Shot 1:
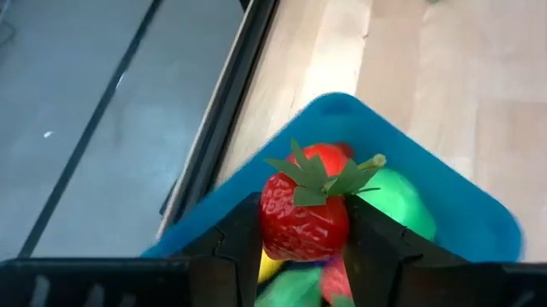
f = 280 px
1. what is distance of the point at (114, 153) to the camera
around 4.4 feet
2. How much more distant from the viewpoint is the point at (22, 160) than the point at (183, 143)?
around 0.6 feet
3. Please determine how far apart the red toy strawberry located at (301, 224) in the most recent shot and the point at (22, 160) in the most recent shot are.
around 6.3 feet
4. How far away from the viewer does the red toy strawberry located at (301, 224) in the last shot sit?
around 0.3 feet
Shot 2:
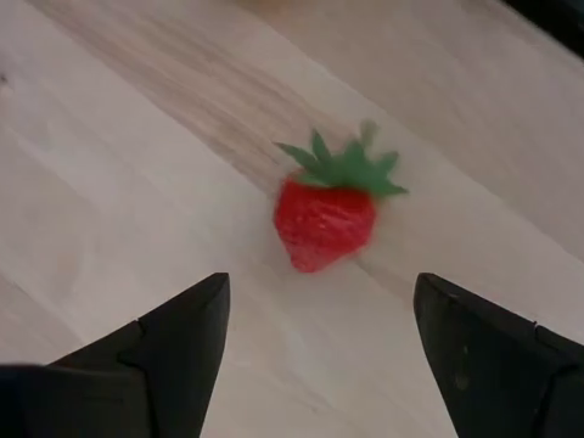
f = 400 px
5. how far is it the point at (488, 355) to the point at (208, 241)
around 0.3 feet
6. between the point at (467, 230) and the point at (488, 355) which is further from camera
the point at (467, 230)
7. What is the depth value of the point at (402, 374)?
around 0.4 feet
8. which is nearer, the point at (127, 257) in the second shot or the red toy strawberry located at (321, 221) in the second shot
the red toy strawberry located at (321, 221) in the second shot
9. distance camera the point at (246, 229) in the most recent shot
around 0.5 feet
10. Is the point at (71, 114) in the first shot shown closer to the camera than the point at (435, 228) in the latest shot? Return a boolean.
false
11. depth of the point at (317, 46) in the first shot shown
around 0.9 feet
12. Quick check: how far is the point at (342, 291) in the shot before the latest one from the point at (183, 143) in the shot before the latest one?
around 4.0 feet
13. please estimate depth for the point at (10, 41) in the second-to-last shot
around 6.4 feet
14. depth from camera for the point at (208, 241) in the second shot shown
around 0.5 feet
